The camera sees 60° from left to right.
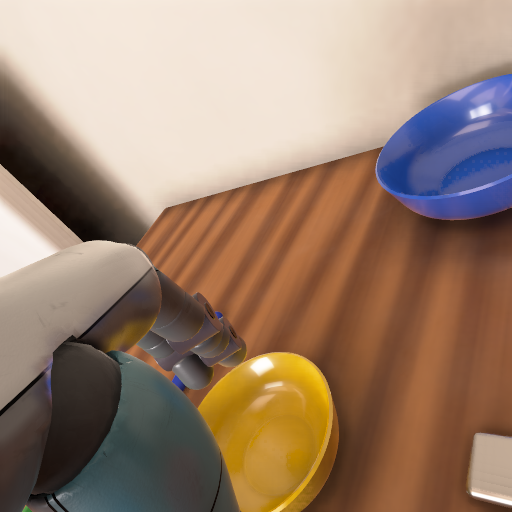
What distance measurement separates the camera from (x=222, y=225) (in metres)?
0.539

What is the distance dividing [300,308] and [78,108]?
1.483 feet

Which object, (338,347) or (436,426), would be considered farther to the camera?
(338,347)

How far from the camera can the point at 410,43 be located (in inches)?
14.55

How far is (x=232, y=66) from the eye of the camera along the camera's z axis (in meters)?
0.457

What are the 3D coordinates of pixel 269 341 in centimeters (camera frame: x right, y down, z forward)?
(1.0, 6.6, 34.4)

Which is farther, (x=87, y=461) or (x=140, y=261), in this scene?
(x=140, y=261)

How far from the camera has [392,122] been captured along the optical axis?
0.430 metres

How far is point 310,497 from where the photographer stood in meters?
0.215

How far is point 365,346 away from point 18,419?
0.243 metres

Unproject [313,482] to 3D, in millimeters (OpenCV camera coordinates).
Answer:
(27, 107, 209)

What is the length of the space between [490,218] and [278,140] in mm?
265

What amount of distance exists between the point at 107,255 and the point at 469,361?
20.2 cm

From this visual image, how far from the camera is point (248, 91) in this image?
472 mm

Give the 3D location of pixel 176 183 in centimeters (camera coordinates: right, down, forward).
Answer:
(-11.6, -10.5, 64.4)

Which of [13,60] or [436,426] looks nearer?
[436,426]

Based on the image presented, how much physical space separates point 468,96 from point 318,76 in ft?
0.458

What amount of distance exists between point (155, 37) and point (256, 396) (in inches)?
15.17

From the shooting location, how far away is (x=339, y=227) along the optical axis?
39.8 cm

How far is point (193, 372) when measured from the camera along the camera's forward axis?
9.68 inches

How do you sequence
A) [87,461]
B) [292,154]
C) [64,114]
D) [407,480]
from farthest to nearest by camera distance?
[64,114], [292,154], [407,480], [87,461]

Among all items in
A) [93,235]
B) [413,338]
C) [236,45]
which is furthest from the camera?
[93,235]

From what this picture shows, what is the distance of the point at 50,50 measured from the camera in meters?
0.548
